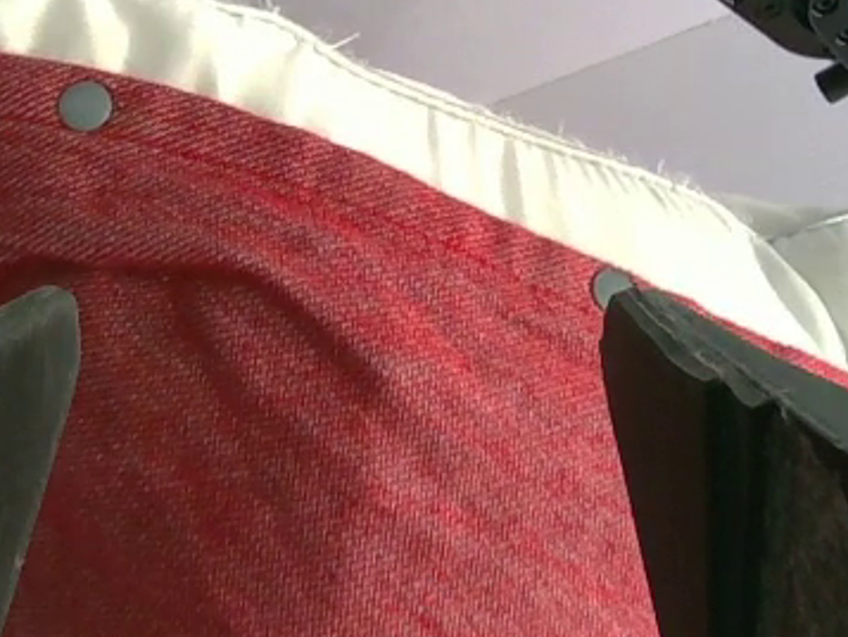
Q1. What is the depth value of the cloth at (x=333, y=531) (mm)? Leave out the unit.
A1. 180

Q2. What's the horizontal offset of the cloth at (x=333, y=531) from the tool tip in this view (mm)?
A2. 3 left

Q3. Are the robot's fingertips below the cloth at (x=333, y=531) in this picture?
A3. no

